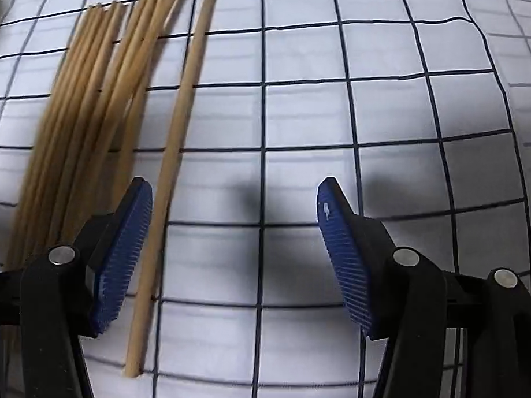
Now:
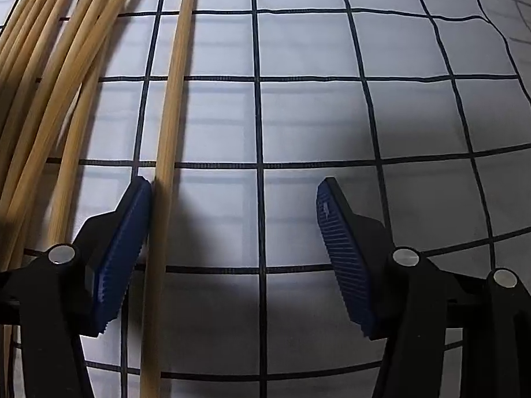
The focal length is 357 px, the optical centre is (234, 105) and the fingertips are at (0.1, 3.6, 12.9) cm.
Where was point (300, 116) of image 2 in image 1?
[295, 112]
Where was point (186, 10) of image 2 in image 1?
[200, 30]
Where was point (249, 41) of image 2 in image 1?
[258, 54]
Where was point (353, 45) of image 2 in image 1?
[342, 52]
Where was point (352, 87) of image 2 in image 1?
[339, 87]
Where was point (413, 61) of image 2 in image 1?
[393, 62]
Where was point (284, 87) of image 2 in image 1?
[284, 90]
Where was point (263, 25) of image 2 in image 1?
[269, 40]
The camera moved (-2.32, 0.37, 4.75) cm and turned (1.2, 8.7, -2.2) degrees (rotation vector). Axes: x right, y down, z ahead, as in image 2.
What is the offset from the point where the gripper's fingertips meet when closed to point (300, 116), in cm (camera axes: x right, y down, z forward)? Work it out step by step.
Same point in image 1: (295, 112)
Lens distortion: small
With the camera's turn undone = (295, 112) rotated by (-1.2, -8.7, 2.2) degrees = (240, 121)
Shift in x = 240 - 300 = -60 px
Pixels from centre = 240 - 234 = 6 px
Depth = (focal length · move right - pixels from centre · move ahead) / shift = (357 · (-2.32) - 6 · 4.75) / (-60) = (-828.24 - 28.5) / (-60) = -856.74 / (-60) = 14.3 cm
Right of the camera = (x - centre x) · depth / focal length = (300 - 234) · 14.3 / 357 = 2.6 cm
Down from the camera = (y - centre y) · depth / focal length = (116 - 105) · 14.3 / 357 = 0.4 cm
From the fingertips = (right, down, depth) - fingertips = (2.6, 0.4, 14.3) - (0.1, 3.6, 12.9) = (2.5, -3.2, 1.4) cm
Would the fingertips close on that exact spot? no
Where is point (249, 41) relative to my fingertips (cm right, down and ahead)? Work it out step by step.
Same point in image 1: (258, 54)
Lens distortion: small
With the camera's turn undone = (258, 54) rotated by (-1.2, -8.7, 2.2) degrees = (206, 61)
Shift in x = 206 - 249 = -43 px
Pixels from centre = 206 - 234 = -28 px
Depth = (focal length · move right - pixels from centre · move ahead) / shift = (357 · (-2.32) - (-28) · 4.75) / (-43) = (-828.24 - (-133)) / (-43) = -695.24 / (-43) = 16.2 cm
Right of the camera = (x - centre x) · depth / focal length = (249 - 234) · 16.2 / 357 = 0.7 cm
Down from the camera = (y - centre y) · depth / focal length = (41 - 105) · 16.2 / 357 = -2.9 cm
From the fingertips = (right, down, depth) - fingertips = (0.7, -2.9, 16.2) - (0.1, 3.6, 12.9) = (0.6, -6.5, 3.3) cm
Would the fingertips close on that exact spot? no
